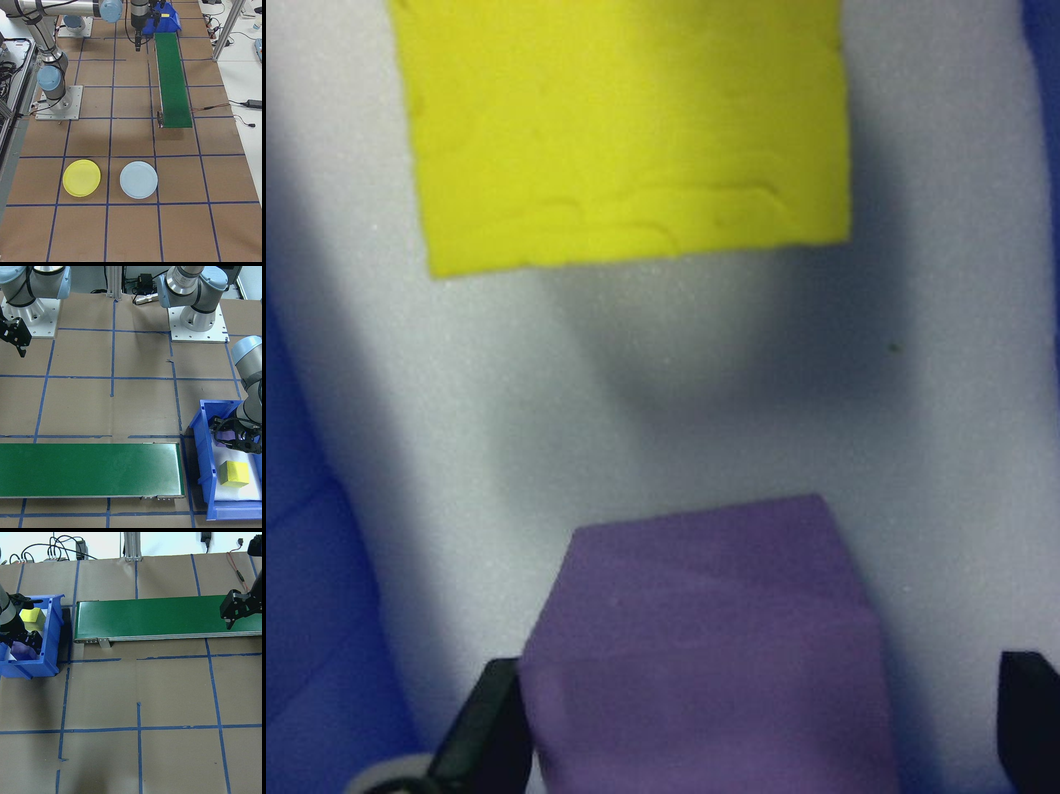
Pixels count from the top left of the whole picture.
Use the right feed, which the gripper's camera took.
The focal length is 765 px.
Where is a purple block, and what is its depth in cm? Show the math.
Position in the image: (711, 662)
Opposite edges: (522, 681), (880, 641)
Apparent size = sqrt((880 - 522)^2 + (681 - 641)^2) = 360 px
Physical size: about 5.8 cm
Distance = focal length * physical size / apparent size = 765 * 5.8 / 360 = 12.3 cm
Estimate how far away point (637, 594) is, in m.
0.144
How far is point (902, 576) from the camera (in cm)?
18.4
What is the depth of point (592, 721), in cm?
12.6
